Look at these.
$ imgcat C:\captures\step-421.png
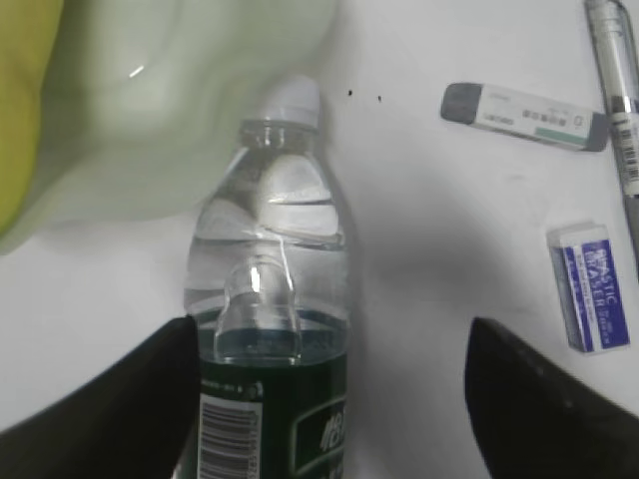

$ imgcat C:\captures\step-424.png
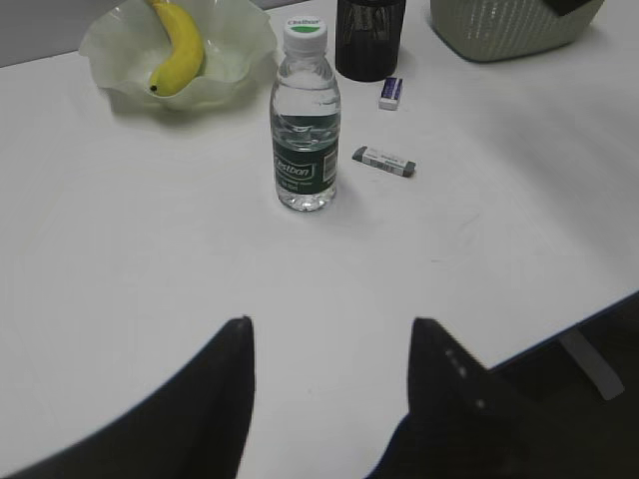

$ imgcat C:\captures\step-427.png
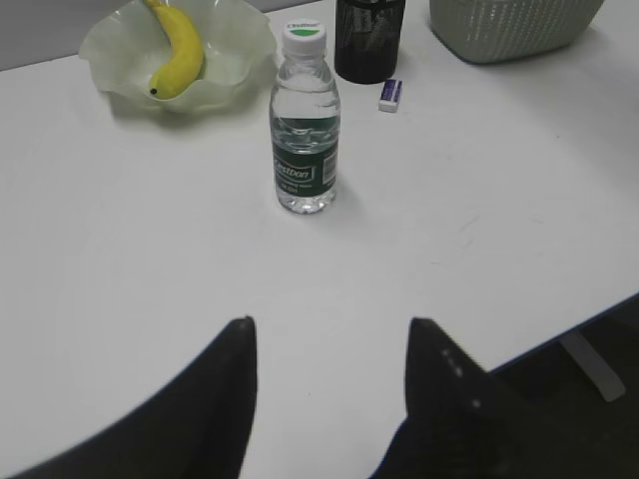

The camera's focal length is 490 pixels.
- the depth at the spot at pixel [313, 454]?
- Around 32.6 cm
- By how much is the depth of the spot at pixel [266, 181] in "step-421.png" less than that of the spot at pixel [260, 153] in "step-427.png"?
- 34.8 cm
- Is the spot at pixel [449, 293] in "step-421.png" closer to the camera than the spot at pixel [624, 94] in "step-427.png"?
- Yes
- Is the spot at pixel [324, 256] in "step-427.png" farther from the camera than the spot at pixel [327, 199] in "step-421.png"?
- Yes
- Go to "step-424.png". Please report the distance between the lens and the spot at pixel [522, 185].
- Around 48.5 cm
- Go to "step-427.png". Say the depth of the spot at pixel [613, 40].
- Around 66.1 cm
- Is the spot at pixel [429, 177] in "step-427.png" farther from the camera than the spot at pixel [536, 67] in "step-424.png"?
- No
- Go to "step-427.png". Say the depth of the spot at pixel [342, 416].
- Around 34.1 cm
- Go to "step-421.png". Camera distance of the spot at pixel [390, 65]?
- Around 20.4 cm
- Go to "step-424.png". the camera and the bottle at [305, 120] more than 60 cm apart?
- No
